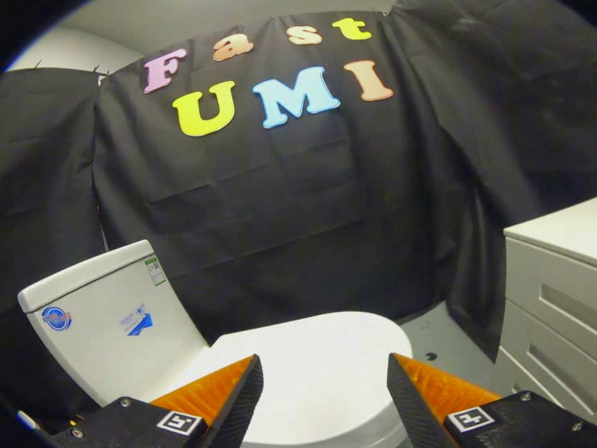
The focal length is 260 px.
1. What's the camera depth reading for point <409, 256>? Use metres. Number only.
1.126
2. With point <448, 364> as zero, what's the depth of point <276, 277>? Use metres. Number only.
0.463
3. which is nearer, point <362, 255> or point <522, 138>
point <522, 138>
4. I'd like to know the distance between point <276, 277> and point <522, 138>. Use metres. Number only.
1.160
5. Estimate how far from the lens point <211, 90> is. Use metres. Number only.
1.164
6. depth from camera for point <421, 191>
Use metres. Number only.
1.123
